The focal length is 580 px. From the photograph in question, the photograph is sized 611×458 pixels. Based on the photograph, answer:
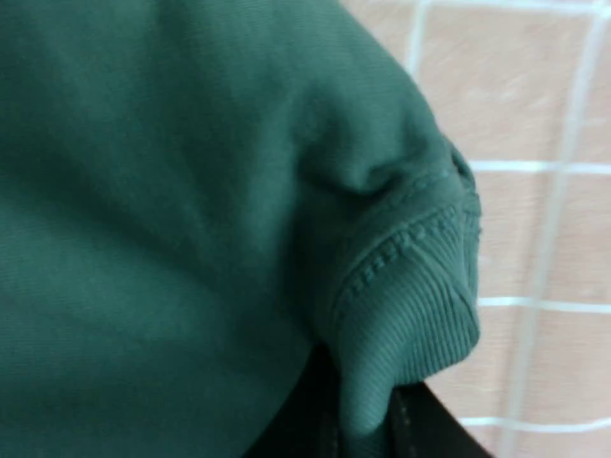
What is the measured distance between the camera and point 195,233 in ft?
0.452

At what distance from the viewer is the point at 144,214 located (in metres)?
0.137

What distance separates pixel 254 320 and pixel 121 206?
0.042 meters

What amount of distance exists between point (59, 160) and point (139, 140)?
0.063 feet

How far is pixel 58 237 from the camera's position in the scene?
0.457 feet

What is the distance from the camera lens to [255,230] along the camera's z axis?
0.135 meters

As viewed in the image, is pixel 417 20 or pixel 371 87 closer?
pixel 371 87

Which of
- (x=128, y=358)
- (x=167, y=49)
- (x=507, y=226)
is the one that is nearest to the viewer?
(x=167, y=49)

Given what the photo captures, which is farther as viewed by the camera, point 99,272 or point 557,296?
point 557,296

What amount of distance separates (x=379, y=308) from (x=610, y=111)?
120 millimetres

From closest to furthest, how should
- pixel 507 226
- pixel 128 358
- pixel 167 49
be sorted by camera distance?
pixel 167 49, pixel 128 358, pixel 507 226

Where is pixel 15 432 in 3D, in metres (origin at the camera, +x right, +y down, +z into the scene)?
(-0.074, 0.052, 0.152)

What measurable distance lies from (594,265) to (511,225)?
3.2 cm

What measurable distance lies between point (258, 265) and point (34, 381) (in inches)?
2.50

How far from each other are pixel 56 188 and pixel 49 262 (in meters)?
0.018

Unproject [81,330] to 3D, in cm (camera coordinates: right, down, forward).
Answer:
(-5.5, 2.5, 14.4)

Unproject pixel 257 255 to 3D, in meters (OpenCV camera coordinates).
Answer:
(-0.011, 0.006, 0.138)

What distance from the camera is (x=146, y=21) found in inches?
4.96

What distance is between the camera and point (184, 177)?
134 mm

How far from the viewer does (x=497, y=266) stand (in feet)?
0.577

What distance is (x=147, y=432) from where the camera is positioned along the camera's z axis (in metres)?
0.153

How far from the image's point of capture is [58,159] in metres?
0.134

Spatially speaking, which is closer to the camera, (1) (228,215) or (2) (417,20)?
(1) (228,215)
